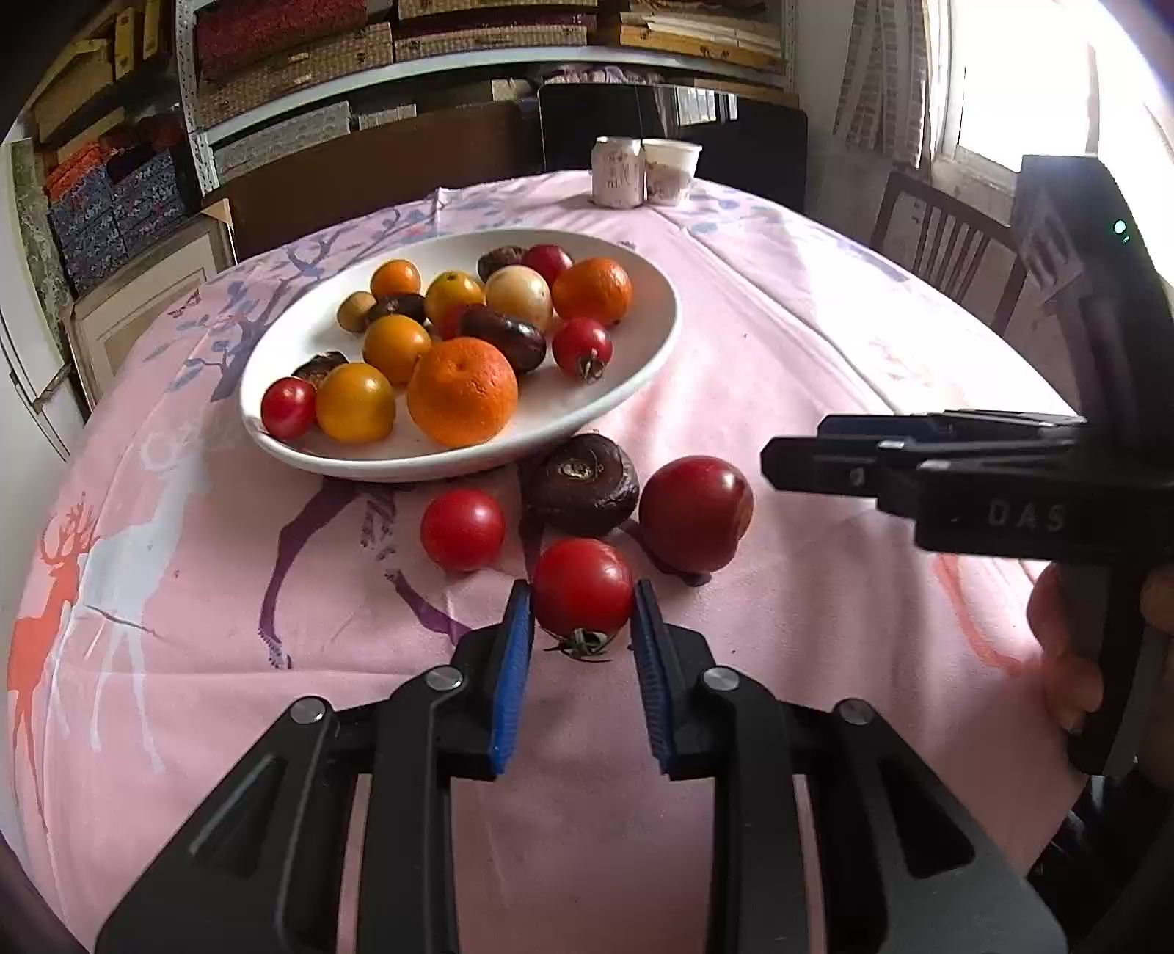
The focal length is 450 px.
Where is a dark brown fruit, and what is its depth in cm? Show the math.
Pixel: (585, 488)
Edge pixels: (550, 524), (623, 451)
Size in pixels = √((623 − 550)² + (524 − 451)²) = 103 px
Actual size ≈ 4.0 cm
Distance from the camera = focal length × actual size / size in pixels = 450 × 4.0 / 103 = 17.5 cm
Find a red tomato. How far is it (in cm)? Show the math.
Pixel: (462, 528)
Edge pixels: (420, 530), (505, 530)
Size in pixels = 505 − 420 = 85 px
Actual size ≈ 3.0 cm
Distance from the camera = focal length × actual size / size in pixels = 450 × 3.0 / 85 = 15.9 cm
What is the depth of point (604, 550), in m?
0.12
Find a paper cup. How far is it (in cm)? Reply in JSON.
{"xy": [670, 164], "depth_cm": 43.7}
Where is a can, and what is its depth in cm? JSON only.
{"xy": [617, 160], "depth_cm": 43.0}
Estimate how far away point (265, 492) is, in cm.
18.7
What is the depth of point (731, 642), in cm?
13.9
